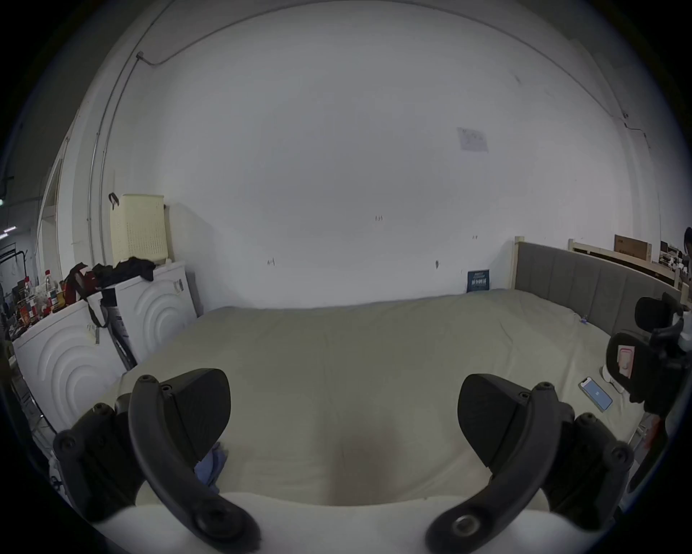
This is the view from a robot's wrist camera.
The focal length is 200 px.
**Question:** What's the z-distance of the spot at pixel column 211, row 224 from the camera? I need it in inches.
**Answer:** 43.4

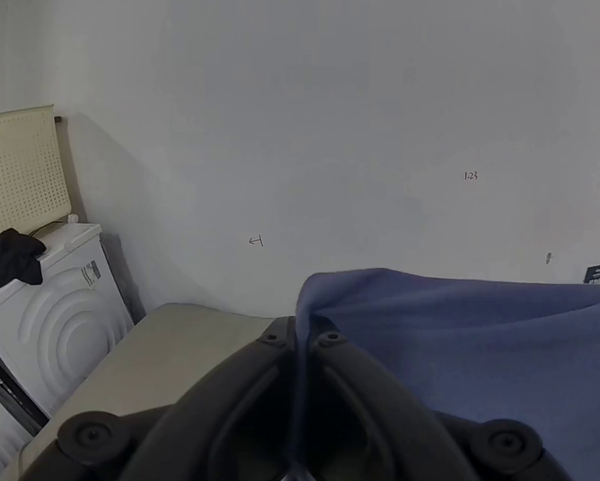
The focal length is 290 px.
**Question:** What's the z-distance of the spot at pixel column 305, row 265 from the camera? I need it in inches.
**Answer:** 36.2

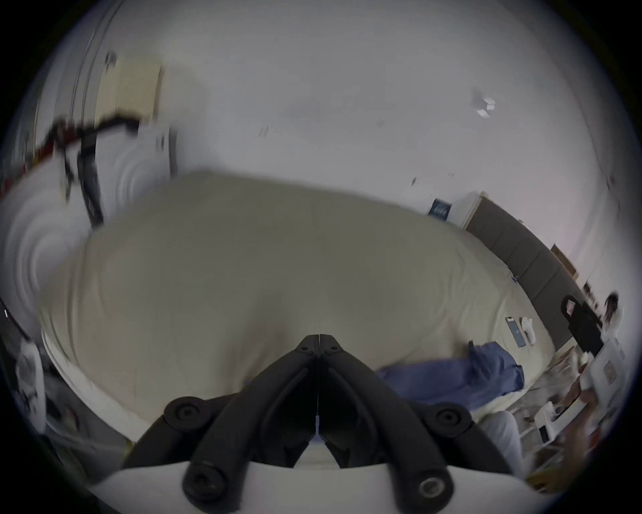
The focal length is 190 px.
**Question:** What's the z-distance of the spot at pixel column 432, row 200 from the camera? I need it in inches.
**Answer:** 46.1

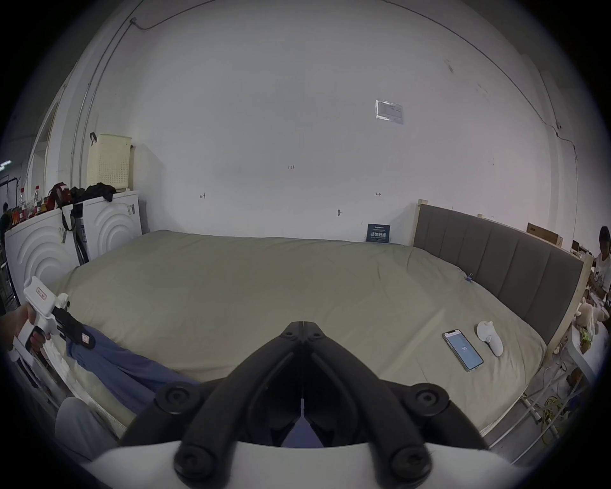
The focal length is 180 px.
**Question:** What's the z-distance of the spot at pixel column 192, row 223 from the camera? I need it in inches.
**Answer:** 47.2

